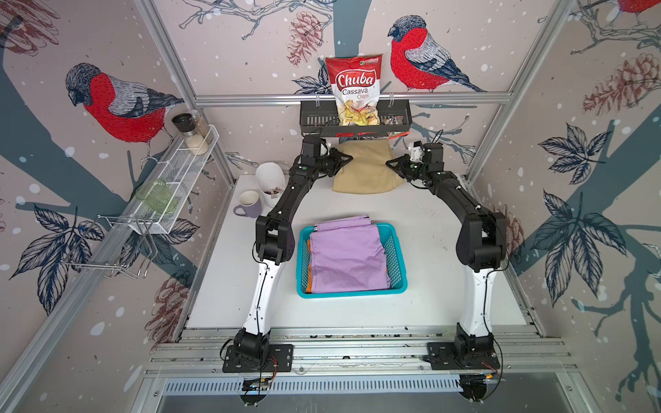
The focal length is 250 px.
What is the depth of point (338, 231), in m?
0.89
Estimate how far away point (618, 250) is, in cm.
61.4
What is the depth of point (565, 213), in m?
0.75
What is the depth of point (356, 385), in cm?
70.9
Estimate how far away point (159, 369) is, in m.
0.74
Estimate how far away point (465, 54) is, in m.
0.86
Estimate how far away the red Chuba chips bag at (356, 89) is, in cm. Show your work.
Opposite edges: (333, 89), (379, 89)
True size ≈ 15.6 cm
Apparent size = 379 − 333 = 46 px
Depth = focal length × true size ÷ apparent size = 250 × 15.6 ÷ 46 = 84.8 cm
